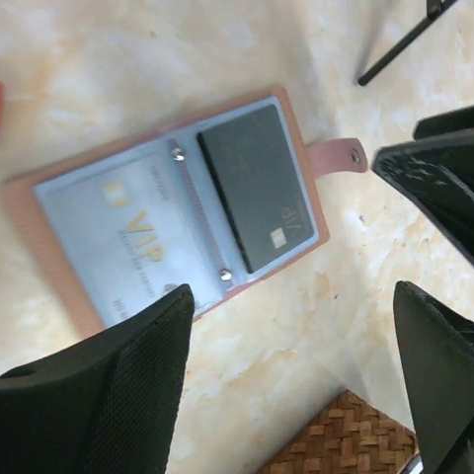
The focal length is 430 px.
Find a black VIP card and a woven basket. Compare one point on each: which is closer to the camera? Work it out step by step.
Black VIP card: at (244, 145), depth: about 23.8 cm
Woven basket: at (352, 441), depth: about 28.8 cm
Compare the depths: 23.8 < 28.8
Closer to the camera: black VIP card
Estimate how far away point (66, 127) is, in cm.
19.4
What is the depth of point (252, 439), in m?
0.286
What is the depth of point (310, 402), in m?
0.313
